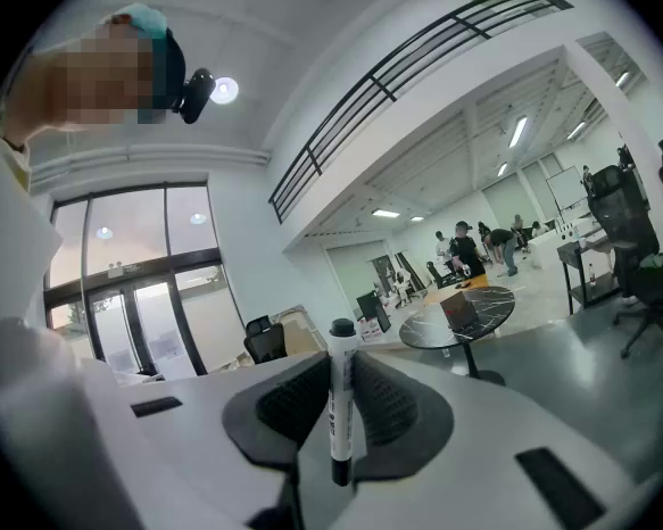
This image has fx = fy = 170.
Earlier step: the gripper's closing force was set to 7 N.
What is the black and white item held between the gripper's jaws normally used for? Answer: Writing or drawing
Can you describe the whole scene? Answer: A gripper with dark jaws holds a black and white marker upright above a pale surface. Behind it is a bright, open room with a round dark table, office chairs and several people in the distance. There are tall glass doors on the left and a balcony with a black railing above.
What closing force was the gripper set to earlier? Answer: The gripper's closing force was set to 7 N.
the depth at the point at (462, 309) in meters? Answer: 0.83 m.
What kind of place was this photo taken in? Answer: It was taken in a bright, open indoor workspace with white walls and a balcony.
